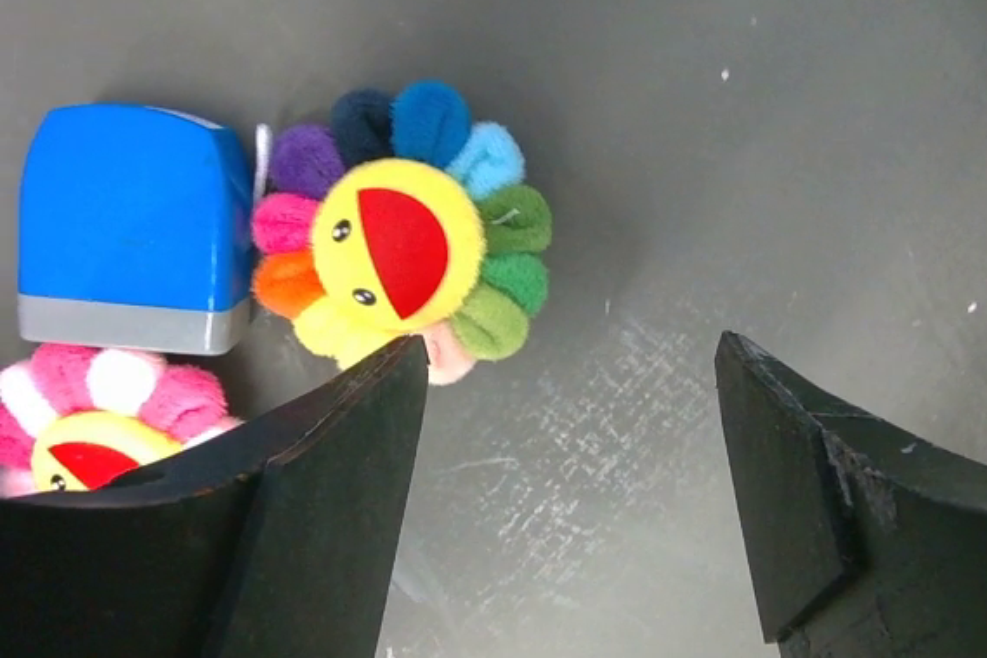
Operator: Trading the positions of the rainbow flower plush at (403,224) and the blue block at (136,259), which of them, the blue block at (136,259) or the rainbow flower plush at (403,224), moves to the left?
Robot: the rainbow flower plush
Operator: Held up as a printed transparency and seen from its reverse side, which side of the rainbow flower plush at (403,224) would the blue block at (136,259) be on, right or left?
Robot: right
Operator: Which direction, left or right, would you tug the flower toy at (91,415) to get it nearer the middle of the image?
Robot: right
